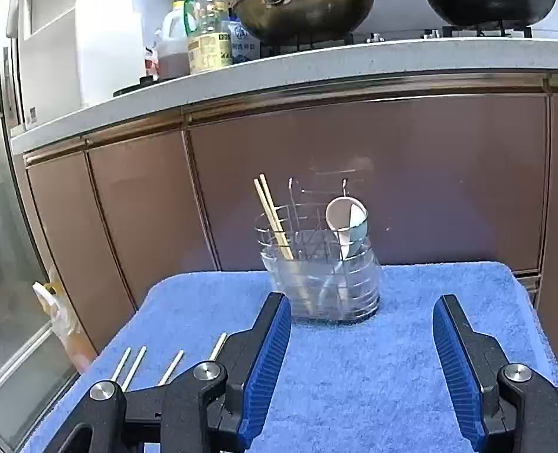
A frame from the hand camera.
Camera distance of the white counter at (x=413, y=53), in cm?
41.9 cm
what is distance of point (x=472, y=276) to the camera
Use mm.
463 mm
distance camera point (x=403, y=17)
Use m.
0.869 m
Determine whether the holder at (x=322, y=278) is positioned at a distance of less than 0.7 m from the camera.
yes
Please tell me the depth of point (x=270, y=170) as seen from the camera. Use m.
0.555 m
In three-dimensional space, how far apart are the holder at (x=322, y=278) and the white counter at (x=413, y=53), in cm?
31.6 cm
